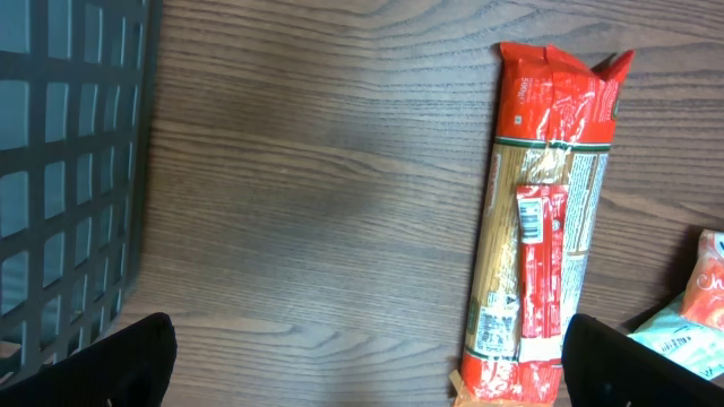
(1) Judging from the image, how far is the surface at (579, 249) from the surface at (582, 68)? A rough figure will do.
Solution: 0.13 metres
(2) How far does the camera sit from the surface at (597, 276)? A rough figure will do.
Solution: 0.32 metres
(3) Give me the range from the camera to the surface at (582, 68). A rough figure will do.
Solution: 0.25 metres
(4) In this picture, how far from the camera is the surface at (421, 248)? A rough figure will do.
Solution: 0.31 metres
